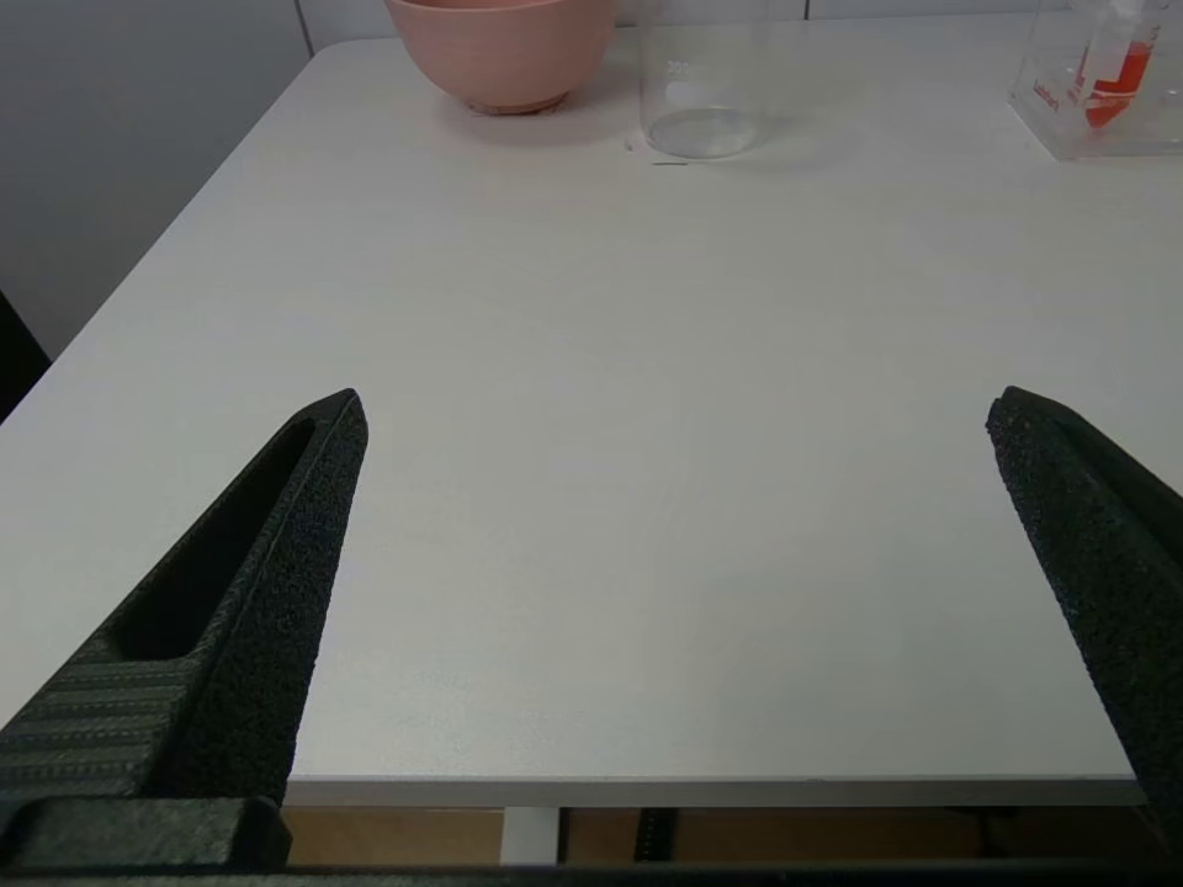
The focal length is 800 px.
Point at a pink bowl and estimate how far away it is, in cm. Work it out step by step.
Position in the image: (505, 51)
Endpoints: (410, 57), (601, 57)
Apparent span = 601 - 410 = 191 px
Actual span: about 11.7 cm
Depth = focal length * actual span / apparent span = 800 * 11.7 / 191 = 49.0 cm
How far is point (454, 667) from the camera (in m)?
0.238
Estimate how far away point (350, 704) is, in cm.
23.1
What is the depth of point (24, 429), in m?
0.323
